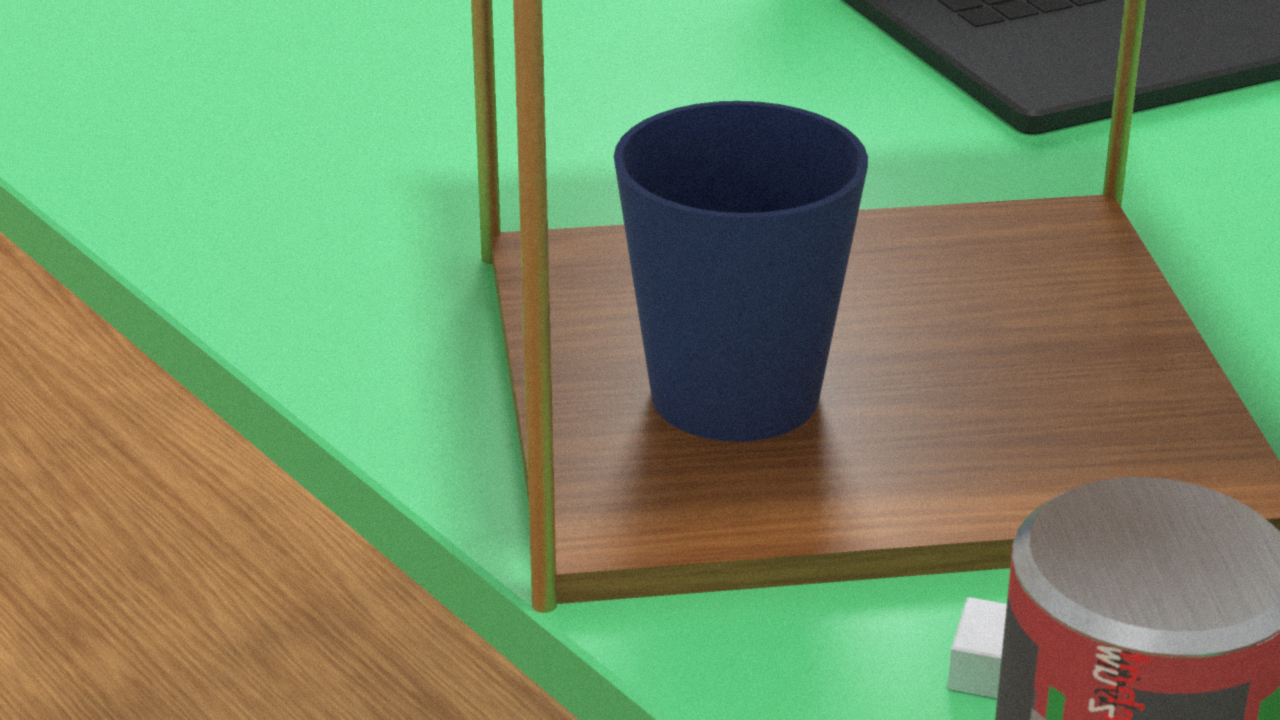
Operator: Of the cup seen at x=738, y=273 and the spot at x=234, y=567, which one is farther from the camera?
[A] the cup seen at x=738, y=273
[B] the spot at x=234, y=567
Robot: B
Operator: Guess how far the spot at x=289, y=655 is from the lens.
[A] 3.10m
[B] 1.96m
[C] 7.72m
[D] 4.89m
Robot: B
Operator: Tell me the distance between the camera and the spot at x=1063, y=389.
[A] 0.86m
[B] 1.88m
[C] 4.12m
Robot: A
